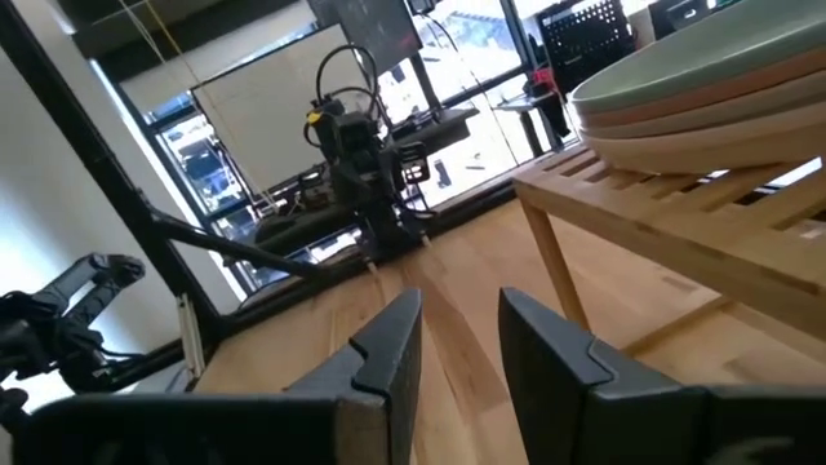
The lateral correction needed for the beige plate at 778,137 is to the right.
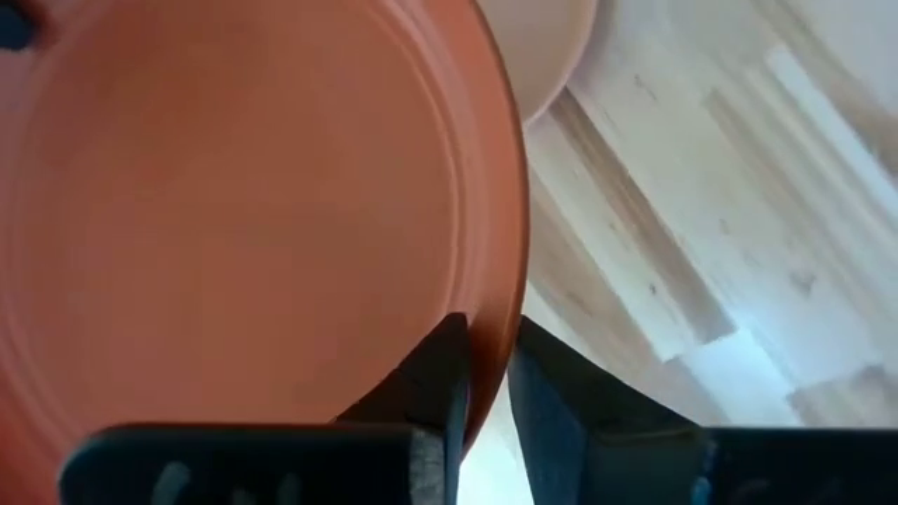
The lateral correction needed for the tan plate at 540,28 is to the right.
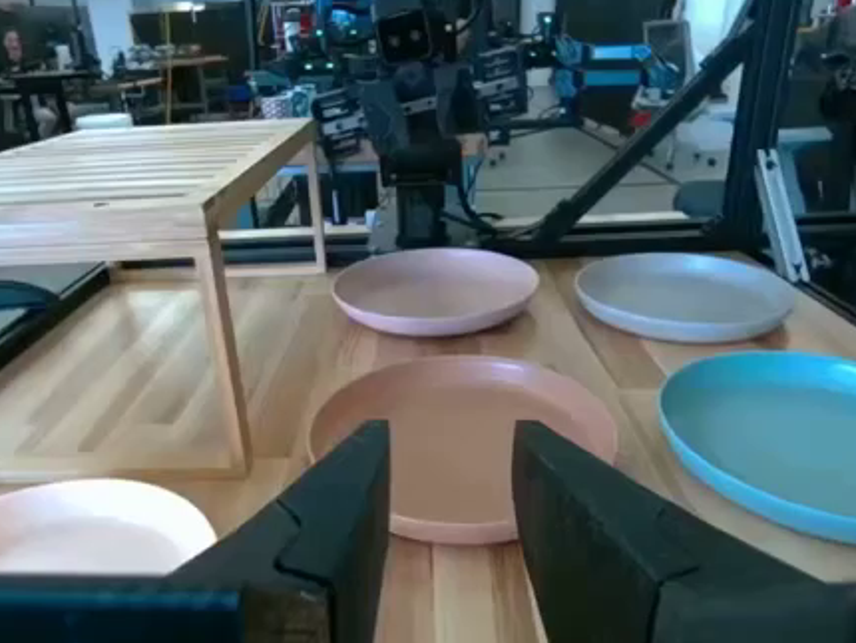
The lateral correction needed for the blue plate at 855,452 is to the right.
